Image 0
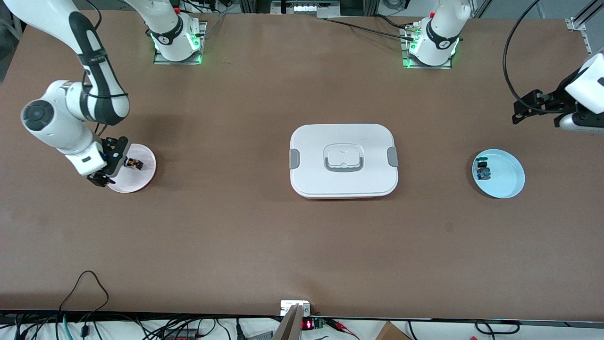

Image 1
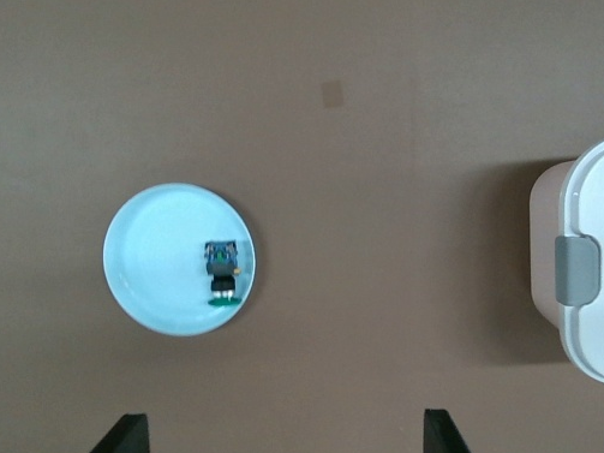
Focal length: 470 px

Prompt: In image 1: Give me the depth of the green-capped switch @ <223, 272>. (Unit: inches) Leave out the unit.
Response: 21.8

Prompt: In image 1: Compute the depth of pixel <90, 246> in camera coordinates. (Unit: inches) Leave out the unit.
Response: 23.1

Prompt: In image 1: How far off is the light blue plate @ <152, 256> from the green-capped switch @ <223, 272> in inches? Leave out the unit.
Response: 3.8

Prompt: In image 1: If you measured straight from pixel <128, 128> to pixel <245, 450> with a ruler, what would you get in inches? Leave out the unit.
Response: 17.2

